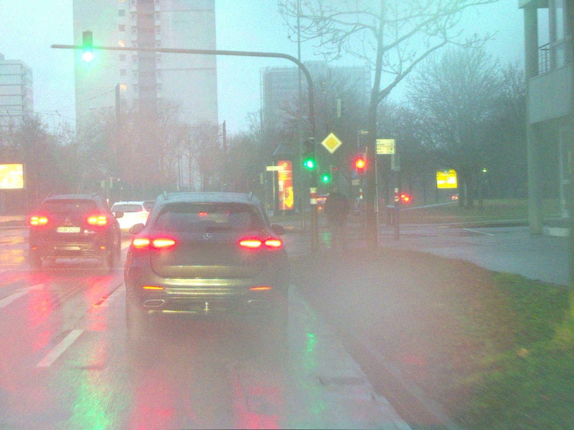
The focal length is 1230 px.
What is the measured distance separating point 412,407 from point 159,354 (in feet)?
14.5

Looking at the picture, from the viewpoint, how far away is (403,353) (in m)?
11.1

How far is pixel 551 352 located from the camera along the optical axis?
9.52 m

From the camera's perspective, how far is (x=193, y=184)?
13.0 meters

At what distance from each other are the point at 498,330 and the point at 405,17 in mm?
12654

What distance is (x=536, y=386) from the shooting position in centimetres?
837

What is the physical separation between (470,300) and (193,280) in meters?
3.55

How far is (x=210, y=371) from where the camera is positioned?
13.0 metres

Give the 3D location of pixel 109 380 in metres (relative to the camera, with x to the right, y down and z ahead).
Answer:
(-1.87, 1.73, 12.93)

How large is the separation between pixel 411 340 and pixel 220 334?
2206 mm

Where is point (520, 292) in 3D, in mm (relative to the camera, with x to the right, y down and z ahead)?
(2797, 925, 14806)

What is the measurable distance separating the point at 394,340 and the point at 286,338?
143 centimetres

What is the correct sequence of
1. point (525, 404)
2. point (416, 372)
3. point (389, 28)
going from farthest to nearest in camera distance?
point (389, 28)
point (416, 372)
point (525, 404)

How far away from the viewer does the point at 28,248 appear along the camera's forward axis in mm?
26009

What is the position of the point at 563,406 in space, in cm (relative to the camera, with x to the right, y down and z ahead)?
(172, 118, 768)

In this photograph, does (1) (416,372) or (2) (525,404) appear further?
(1) (416,372)

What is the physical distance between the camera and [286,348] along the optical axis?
511 inches

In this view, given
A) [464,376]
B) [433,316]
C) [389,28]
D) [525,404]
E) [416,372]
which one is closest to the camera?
[525,404]

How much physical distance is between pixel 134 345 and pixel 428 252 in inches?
485

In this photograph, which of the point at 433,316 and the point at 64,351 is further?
the point at 433,316

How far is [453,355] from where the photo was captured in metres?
10.6

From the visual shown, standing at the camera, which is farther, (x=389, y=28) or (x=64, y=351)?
(x=389, y=28)

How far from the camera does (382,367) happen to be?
10.8 meters
